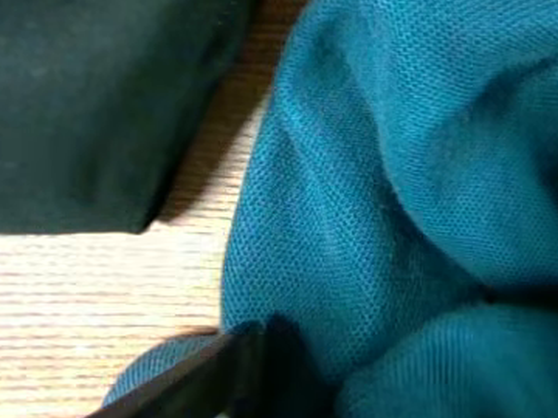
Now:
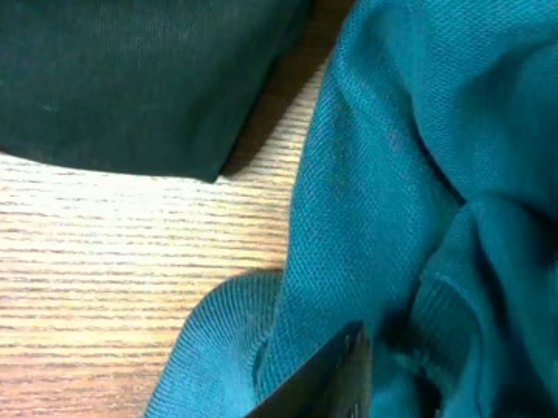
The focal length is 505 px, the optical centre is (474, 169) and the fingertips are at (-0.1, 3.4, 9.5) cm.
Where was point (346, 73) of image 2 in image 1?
[292, 101]
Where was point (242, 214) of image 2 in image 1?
[186, 265]
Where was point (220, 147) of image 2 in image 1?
[138, 199]
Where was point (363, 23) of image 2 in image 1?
[312, 38]
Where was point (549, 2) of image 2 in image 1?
[550, 12]
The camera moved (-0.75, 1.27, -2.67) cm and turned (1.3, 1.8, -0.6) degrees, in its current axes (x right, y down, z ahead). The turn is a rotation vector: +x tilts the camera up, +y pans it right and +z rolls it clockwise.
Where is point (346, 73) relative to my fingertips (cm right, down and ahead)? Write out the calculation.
Match in image 1: (292, 101)
Lens distortion: small
Corrected for the turn = (292, 101) rotated by (-1.3, -1.8, 0.6) degrees = (275, 110)
Disparity in x = 275 - 346 = -71 px
Pixels from centre = 275 - 474 = -199 px
Depth = (focal length * move right - pixels from centre * move ahead) / disparity = (505 * (-0.75) - (-199) * (-2.67)) / (-71) = (-378.75 - 531.33) / (-71) = -910.08 / (-71) = 12.8 cm
Right of the camera = (x - centre x) * depth / focal length = (346 - 474) * 12.8 / 505 = -3.2 cm
Down from the camera = (y - centre y) * depth / focal length = (73 - 169) * 12.8 / 505 = -2.4 cm
From the fingertips = (right, down, depth) - fingertips = (-3.2, -2.4, 12.8) - (-0.1, 3.4, 9.5) = (-3.1, -5.8, 3.3) cm
Between the fingers? no
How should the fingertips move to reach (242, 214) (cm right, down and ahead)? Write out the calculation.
Match in image 1: (186, 265)
Lens distortion: small
Corrected for the turn = (186, 265) rotated by (-1.3, -1.8, 0.6) degrees = (162, 276)
Disparity in x = 162 - 242 = -80 px
Pixels from centre = 162 - 474 = -312 px
Depth = (focal length * move right - pixels from centre * move ahead) / disparity = (505 * (-0.75) - (-312) * (-2.67)) / (-80) = (-378.75 - 833.04) / (-80) = -1211.79 / (-80) = 15.1 cm
Right of the camera = (x - centre x) * depth / focal length = (242 - 474) * 15.1 / 505 = -6.9 cm
Down from the camera = (y - centre y) * depth / focal length = (214 - 169) * 15.1 / 505 = 1.3 cm
From the fingertips = (right, down, depth) - fingertips = (-6.9, 1.3, 15.1) - (-0.1, 3.4, 9.5) = (-6.8, -2.1, 5.6) cm
Between the fingers? no
